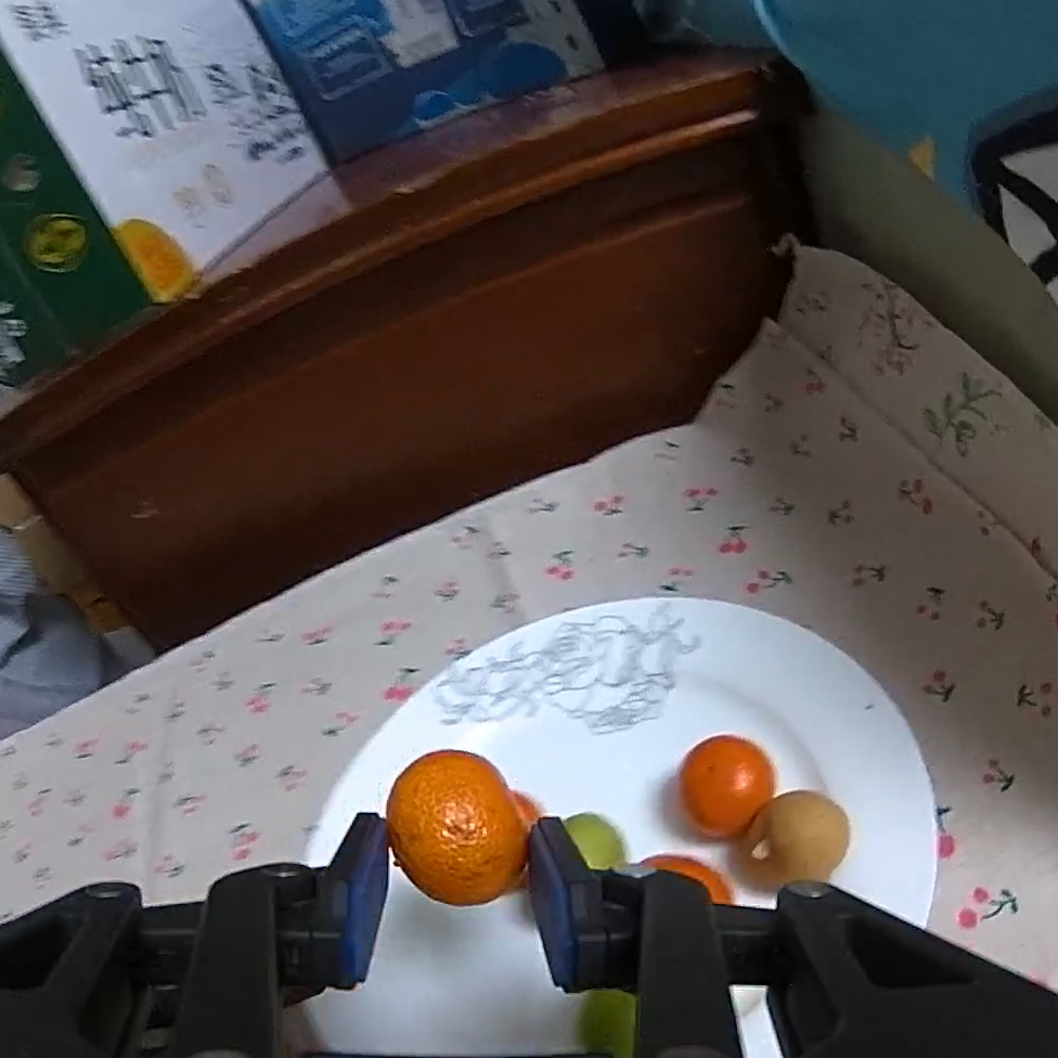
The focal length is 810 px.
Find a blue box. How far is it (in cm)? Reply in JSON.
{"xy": [396, 25], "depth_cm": 44.3}
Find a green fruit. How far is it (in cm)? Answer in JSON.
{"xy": [606, 1014], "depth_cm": 18.4}
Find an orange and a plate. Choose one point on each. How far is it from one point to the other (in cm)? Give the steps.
Orange: pixel (455, 827), depth ≈ 14.4 cm
Plate: pixel (588, 705), depth ≈ 29.2 cm
Gap across the image ≈ 5.0 cm
Depth gap = 29.2 − 14.4 = 14.8 cm
Straight-line distance = √(gap across the image² + depth gap²) = √(5.0² + 14.8²) = 15.6 cm
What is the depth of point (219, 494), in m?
0.440
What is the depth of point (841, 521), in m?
0.299
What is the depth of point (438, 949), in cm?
24.7
